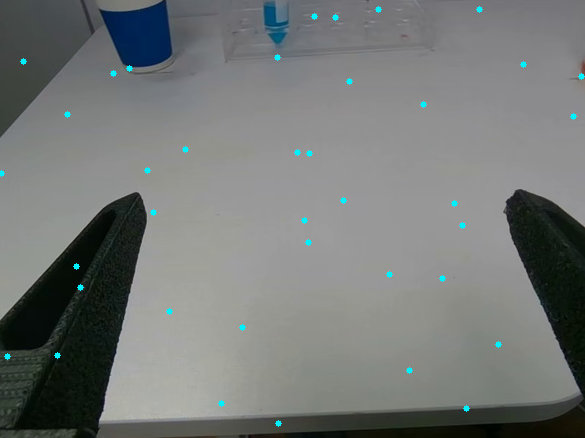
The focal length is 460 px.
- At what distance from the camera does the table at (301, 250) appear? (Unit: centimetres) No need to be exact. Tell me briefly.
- The table at (301, 250) appears at a camera distance of 30cm.
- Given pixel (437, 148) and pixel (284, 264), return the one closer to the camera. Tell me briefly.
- Of pixel (437, 148) and pixel (284, 264), the one in front from the camera's view is pixel (284, 264).
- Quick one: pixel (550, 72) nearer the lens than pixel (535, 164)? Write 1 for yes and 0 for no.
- 0
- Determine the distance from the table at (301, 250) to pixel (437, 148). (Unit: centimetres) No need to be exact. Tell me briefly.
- The distance separating the table at (301, 250) and pixel (437, 148) is roughly 15cm.
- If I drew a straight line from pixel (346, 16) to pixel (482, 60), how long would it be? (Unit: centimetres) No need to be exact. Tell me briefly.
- The 3D distance between pixel (346, 16) and pixel (482, 60) comes to 18cm.
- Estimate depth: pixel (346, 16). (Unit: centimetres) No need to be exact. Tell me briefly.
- The distance from the camera to pixel (346, 16) is 57cm.
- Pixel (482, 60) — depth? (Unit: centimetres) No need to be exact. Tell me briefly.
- Pixel (482, 60) has a depth from the camera of 49cm.
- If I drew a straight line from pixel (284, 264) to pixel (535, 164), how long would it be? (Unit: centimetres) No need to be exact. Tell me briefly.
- The 3D distance between pixel (284, 264) and pixel (535, 164) comes to 21cm.
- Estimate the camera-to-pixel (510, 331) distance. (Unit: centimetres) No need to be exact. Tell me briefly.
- The camera is separated from pixel (510, 331) by 24cm.
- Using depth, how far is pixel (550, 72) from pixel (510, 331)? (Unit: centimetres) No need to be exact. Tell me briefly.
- The distance from pixel (550, 72) to pixel (510, 331) is 33cm.
